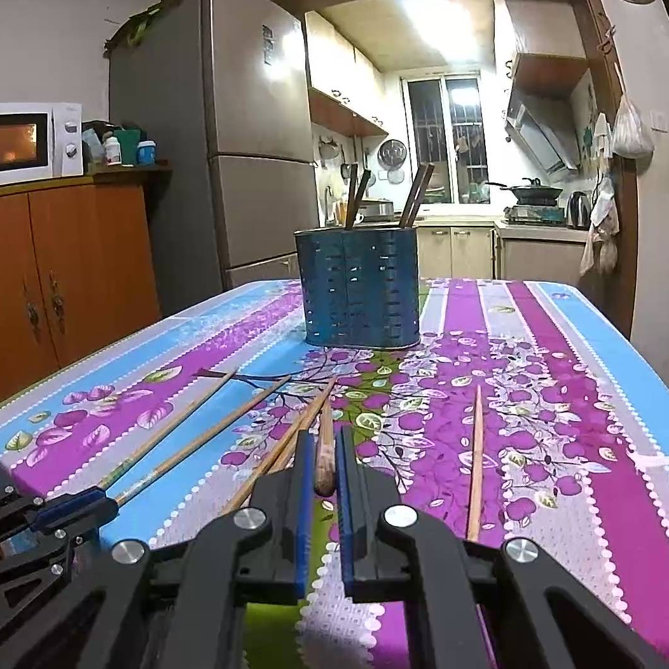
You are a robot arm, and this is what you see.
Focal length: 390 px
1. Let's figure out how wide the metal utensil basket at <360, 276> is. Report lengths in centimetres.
14.0 centimetres
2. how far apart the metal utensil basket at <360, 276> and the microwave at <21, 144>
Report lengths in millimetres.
984 millimetres
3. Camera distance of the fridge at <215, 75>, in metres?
0.921 metres
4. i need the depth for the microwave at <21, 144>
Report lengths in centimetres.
68.1 centimetres
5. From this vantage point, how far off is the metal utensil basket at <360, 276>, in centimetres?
43.3 centimetres
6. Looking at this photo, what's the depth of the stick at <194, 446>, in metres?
0.294 metres
